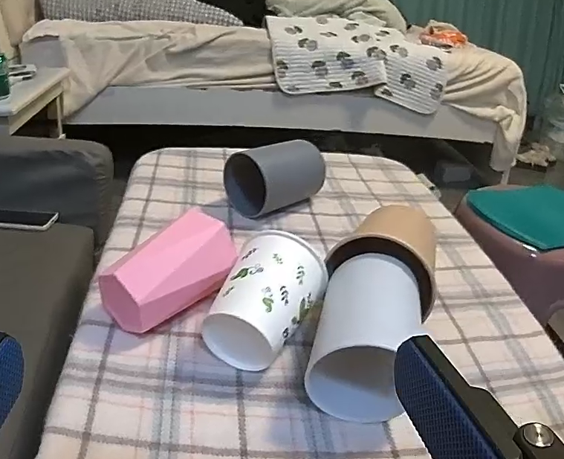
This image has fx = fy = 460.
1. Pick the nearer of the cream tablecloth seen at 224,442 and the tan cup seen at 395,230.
The cream tablecloth.
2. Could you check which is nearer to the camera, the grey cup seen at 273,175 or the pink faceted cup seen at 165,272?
The pink faceted cup.
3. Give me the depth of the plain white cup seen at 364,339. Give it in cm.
~24.5 cm.
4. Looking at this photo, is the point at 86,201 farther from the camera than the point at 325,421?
Yes.
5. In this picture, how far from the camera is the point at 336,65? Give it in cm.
~150.8 cm.
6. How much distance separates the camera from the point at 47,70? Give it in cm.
~126.9 cm.
